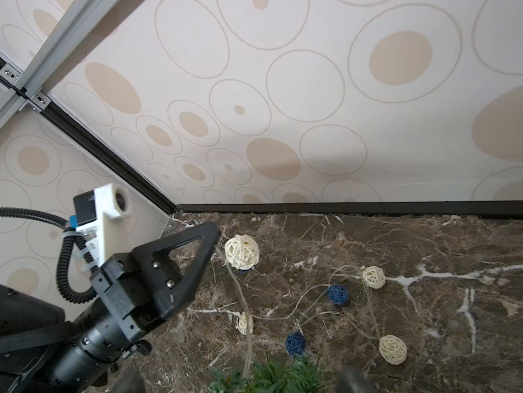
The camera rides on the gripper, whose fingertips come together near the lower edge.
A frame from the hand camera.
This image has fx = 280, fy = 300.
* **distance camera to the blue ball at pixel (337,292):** 417 mm.
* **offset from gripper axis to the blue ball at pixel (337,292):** Right: 142 mm and down: 183 mm.
